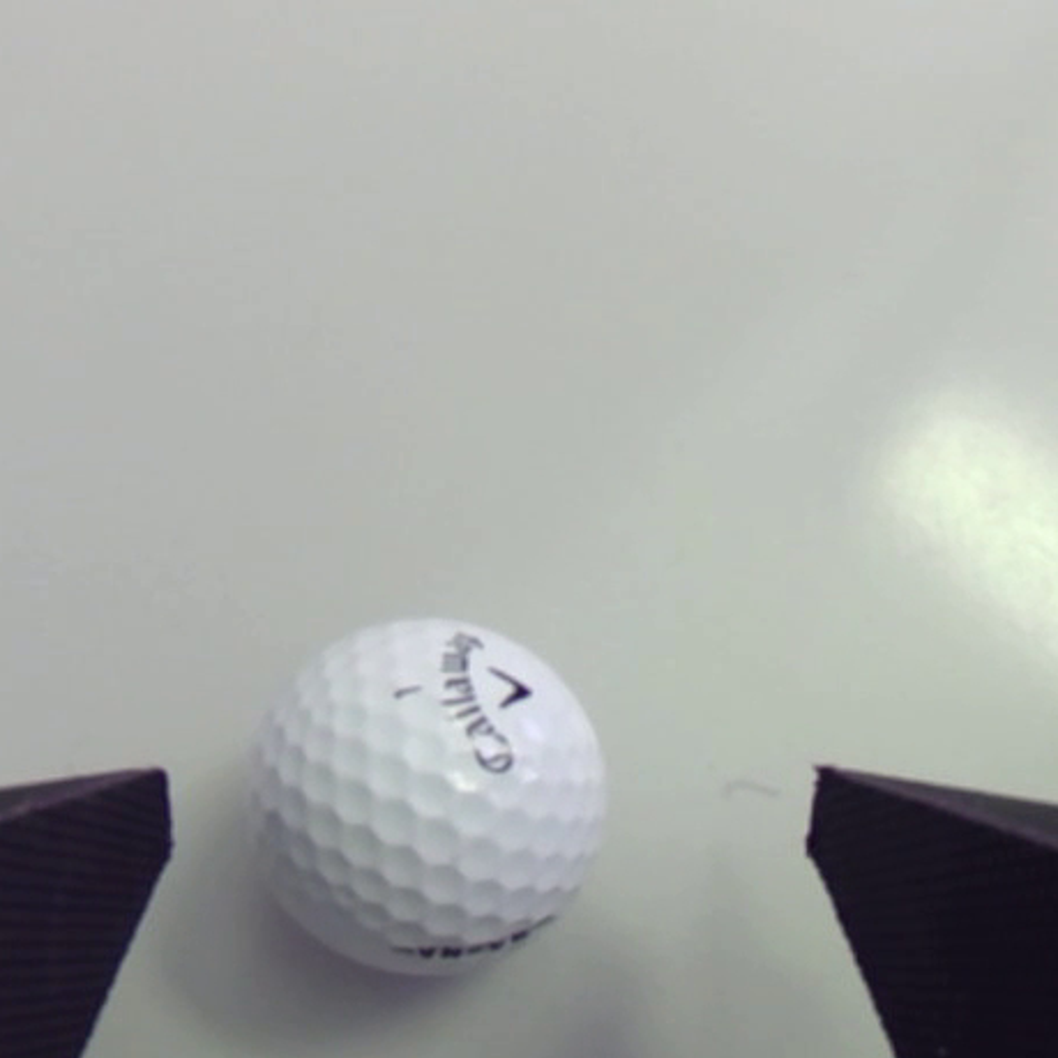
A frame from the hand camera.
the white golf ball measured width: 40 millimetres.
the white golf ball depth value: 106 millimetres.
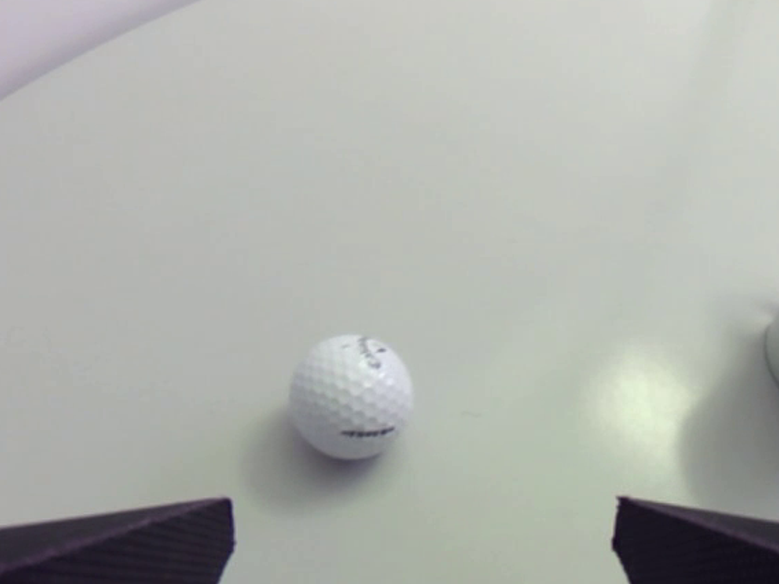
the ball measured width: 42 millimetres.
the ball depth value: 199 millimetres.
